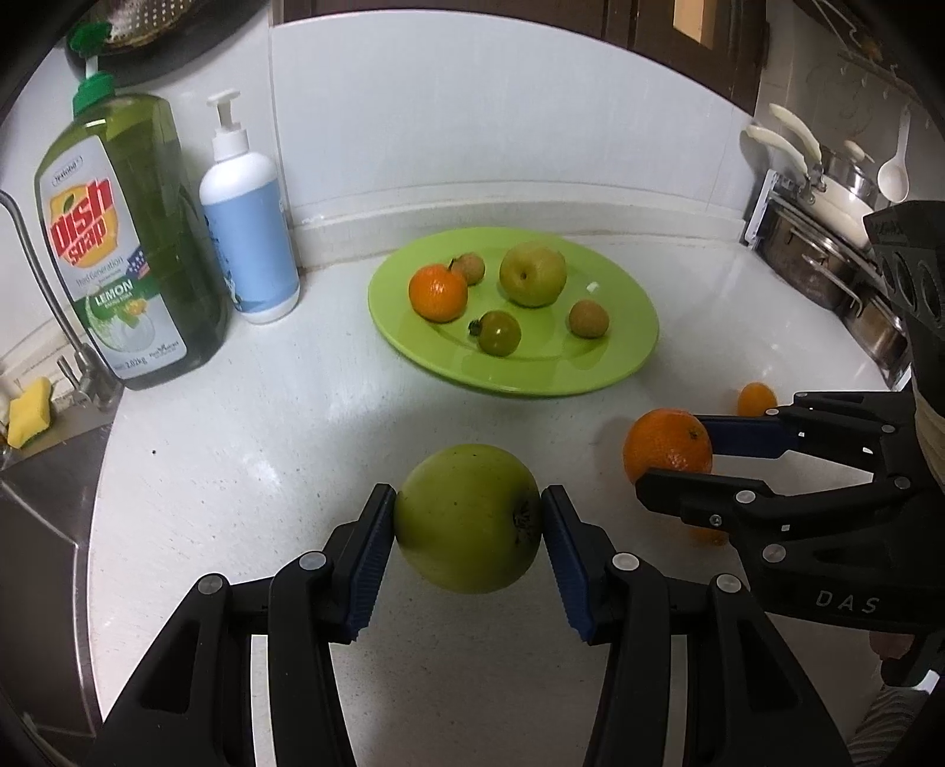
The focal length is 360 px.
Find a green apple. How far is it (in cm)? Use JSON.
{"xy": [466, 520], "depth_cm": 9.4}
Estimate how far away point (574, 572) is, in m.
0.079
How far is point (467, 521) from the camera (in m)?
0.094
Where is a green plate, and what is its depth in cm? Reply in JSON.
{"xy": [625, 348], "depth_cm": 22.7}
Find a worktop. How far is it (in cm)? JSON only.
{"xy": [235, 483], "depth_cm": 16.6}
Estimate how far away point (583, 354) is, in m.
0.231
